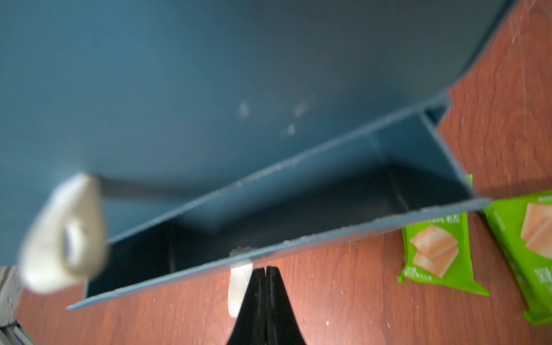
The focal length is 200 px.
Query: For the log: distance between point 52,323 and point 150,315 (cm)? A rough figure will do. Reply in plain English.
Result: The straight-line distance between point 52,323 and point 150,315 is 26 cm.
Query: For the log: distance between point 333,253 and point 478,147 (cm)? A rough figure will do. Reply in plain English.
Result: The straight-line distance between point 333,253 and point 478,147 is 15 cm.
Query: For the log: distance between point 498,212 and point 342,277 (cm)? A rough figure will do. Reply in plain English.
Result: The straight-line distance between point 498,212 and point 342,277 is 12 cm.
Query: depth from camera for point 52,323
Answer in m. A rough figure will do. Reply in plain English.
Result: The distance from the camera to point 52,323 is 0.34 m.
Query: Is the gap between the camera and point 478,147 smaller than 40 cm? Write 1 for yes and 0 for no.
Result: 1
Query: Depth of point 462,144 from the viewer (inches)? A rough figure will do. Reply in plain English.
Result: From the viewpoint of this photo, point 462,144 is 7 in away.
